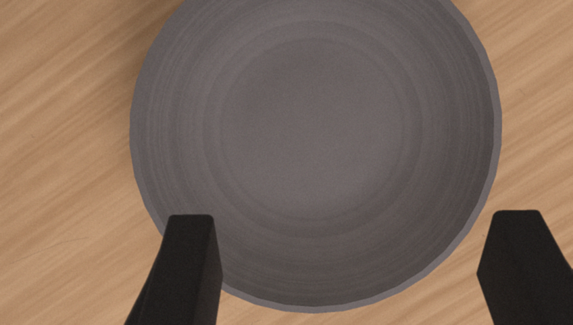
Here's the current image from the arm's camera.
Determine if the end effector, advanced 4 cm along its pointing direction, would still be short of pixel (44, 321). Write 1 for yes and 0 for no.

1

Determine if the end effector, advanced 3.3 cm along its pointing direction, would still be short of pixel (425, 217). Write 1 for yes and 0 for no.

1

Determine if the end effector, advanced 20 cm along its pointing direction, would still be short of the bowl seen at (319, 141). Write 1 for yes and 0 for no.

0

